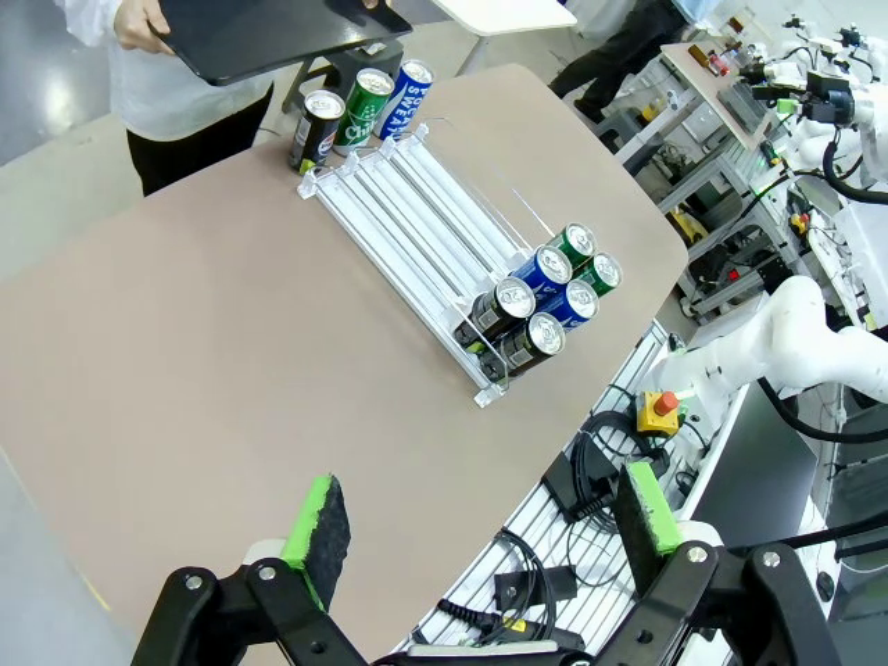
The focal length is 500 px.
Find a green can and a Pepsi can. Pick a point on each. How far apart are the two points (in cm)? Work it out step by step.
Green can: pixel (602, 271), depth ≈ 62.8 cm
Pepsi can: pixel (547, 271), depth ≈ 59.5 cm
Offset in the image plane ≈ 8.2 cm
Depth offset = 62.8 - 59.5 = 3.3 cm
Total distance = √(offset in the image plane² + depth offset²) = √(8.2² + 3.3²) = 8.8 cm
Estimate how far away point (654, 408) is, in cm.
90.2
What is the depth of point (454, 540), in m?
0.556
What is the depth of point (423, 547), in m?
0.537
